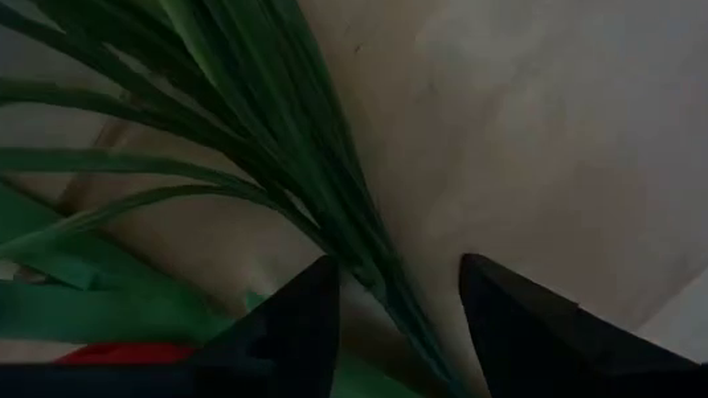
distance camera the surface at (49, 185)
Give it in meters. 0.115 meters.
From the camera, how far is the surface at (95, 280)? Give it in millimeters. 117 millimeters.
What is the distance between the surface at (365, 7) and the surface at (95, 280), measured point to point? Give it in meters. 0.101 meters.
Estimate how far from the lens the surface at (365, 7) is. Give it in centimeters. 9.9 centimeters.
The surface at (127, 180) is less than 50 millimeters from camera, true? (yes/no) No.
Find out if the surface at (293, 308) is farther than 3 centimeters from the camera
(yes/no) Yes.
